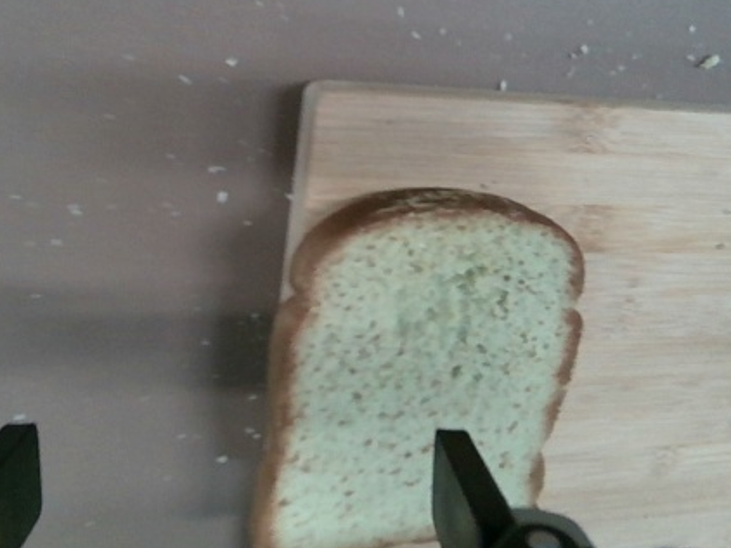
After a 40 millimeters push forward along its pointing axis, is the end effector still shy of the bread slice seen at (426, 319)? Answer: Yes
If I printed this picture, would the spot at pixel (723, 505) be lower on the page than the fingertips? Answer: Yes
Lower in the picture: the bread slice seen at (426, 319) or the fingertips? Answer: The fingertips
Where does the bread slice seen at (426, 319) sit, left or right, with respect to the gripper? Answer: Right
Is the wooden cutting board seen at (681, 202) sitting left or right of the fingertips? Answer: Right
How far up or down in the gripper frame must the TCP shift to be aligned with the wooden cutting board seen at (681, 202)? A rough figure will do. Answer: Up: 5 centimeters
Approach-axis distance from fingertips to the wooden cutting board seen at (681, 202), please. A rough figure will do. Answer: 9 centimeters
